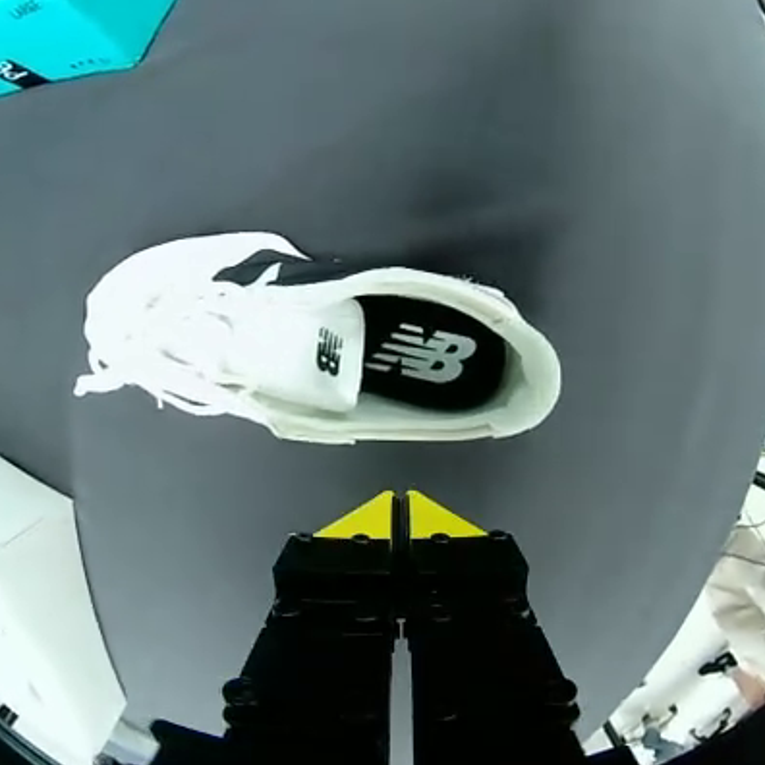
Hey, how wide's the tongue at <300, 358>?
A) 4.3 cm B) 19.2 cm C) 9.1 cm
A) 4.3 cm

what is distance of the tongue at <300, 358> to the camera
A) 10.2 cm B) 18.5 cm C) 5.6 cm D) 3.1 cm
B) 18.5 cm

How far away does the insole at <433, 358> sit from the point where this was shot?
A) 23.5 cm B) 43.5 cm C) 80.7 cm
A) 23.5 cm

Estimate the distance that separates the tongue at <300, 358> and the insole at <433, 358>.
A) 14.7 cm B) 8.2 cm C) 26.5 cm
B) 8.2 cm

